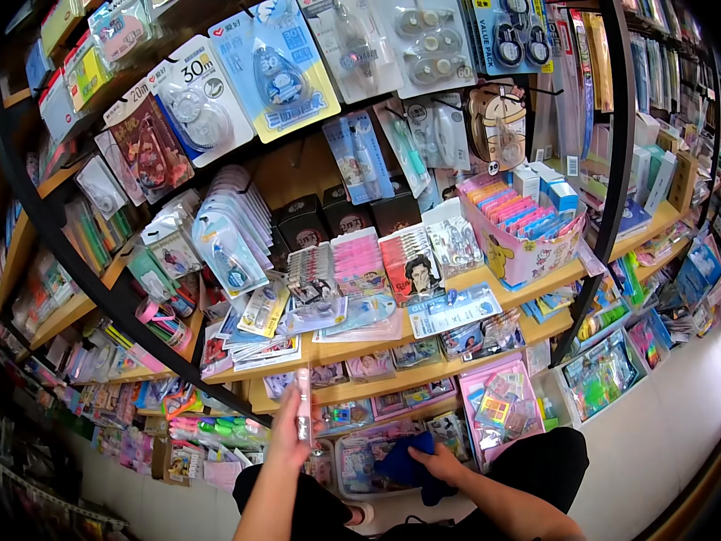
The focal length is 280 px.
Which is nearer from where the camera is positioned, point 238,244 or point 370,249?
point 238,244

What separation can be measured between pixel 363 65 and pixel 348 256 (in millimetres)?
337

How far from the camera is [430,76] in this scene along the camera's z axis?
31.7 cm

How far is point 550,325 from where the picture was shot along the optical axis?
1.861ft

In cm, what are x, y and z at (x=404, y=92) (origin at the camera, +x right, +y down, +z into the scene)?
(6.6, -26.0, 34.2)

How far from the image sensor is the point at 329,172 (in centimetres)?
54.8

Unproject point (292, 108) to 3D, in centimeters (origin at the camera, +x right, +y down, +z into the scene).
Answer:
(-7.9, -19.2, 28.2)

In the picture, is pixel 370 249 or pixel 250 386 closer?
pixel 370 249

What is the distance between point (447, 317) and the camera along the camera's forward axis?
0.449 meters

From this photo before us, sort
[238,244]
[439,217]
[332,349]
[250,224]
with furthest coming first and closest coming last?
[439,217] > [332,349] > [250,224] > [238,244]

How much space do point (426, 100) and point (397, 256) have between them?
0.897 ft

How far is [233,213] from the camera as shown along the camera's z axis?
14.86 inches

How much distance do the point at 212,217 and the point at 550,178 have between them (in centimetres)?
56.9

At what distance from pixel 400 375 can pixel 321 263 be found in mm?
323

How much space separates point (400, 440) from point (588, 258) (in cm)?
50.3

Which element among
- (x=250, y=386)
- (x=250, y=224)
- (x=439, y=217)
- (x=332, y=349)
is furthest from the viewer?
(x=250, y=386)

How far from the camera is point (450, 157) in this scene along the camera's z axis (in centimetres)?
44.7

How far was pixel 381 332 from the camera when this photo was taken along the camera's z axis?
0.472 metres

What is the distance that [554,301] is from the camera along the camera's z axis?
1.864ft

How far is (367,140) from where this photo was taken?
0.379 metres

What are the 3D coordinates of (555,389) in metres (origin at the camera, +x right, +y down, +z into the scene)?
(0.666, 0.402, 0.708)

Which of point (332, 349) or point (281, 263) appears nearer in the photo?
point (332, 349)

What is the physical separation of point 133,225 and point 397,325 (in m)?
0.609
